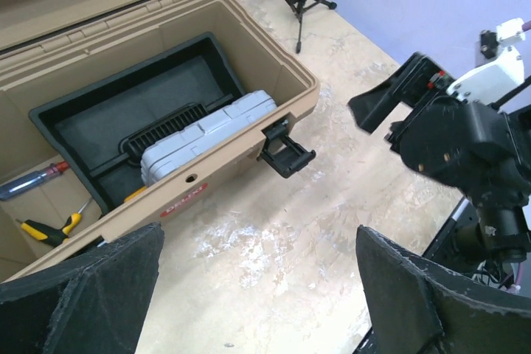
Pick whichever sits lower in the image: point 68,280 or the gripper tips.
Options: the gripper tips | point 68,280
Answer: point 68,280
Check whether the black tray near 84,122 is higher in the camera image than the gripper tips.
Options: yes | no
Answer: yes
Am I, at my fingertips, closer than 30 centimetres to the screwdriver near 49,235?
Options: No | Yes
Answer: No
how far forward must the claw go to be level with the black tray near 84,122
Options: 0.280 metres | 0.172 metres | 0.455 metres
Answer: 0.280 metres
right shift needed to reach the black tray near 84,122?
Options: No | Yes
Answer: No
